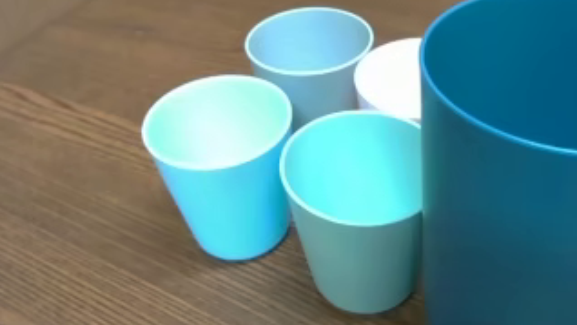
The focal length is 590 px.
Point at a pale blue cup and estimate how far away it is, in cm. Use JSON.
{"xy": [309, 44], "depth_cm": 38.7}
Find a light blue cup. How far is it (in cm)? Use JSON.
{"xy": [216, 128], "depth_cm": 33.8}
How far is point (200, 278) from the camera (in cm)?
33.3
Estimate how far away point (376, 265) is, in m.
0.272
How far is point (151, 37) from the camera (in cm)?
53.9
